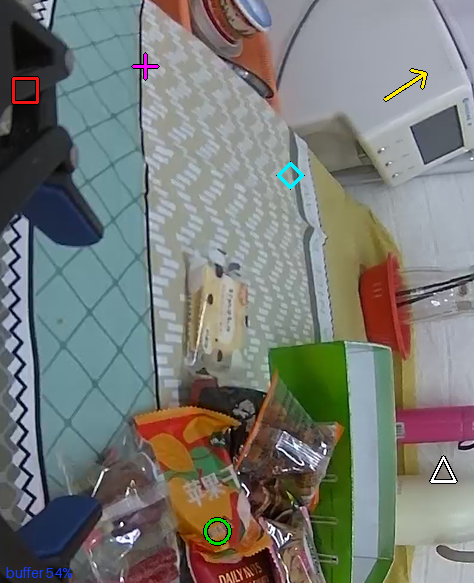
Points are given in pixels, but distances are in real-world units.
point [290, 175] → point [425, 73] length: 14 inches
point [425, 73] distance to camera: 25 inches
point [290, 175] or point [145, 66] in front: point [145, 66]
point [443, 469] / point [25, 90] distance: 35 inches
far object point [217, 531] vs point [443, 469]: point [443, 469]
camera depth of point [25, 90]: 3 inches
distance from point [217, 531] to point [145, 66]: 12 inches
